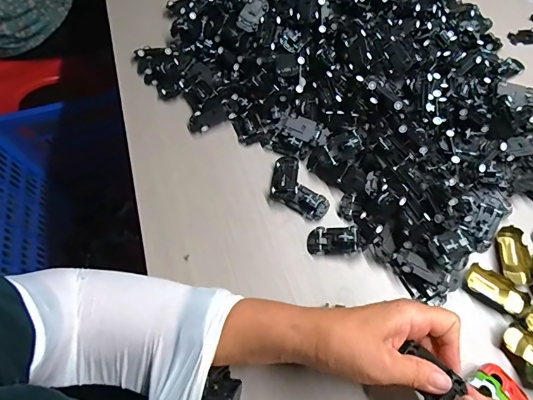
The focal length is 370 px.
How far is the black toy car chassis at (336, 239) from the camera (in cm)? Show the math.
Opposite edges: (306, 244), (366, 242)
Physical size ≈ 6.6 cm
Size in pixels = √((366 − 306)² + (244 − 242)²) = 60 px
Depth = focal length × physical size ÷ size in pixels = 370 × 6.6 ÷ 60 = 40.7 cm
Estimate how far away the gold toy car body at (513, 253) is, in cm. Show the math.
Opposite edges: (504, 226), (521, 288)
Physical size ≈ 7.0 cm
Size in pixels = √((521 − 504)² + (288 − 226)²) = 64 px
Depth = focal length × physical size ÷ size in pixels = 370 × 7.0 ÷ 64 = 40.5 cm
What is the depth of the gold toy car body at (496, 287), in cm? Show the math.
Opposite edges: (465, 272), (525, 310)
Physical size ≈ 7.5 cm
Size in pixels = √((525 − 465)² + (310 − 272)²) = 71 px
Depth = focal length × physical size ÷ size in pixels = 370 × 7.5 ÷ 71 = 39.1 cm
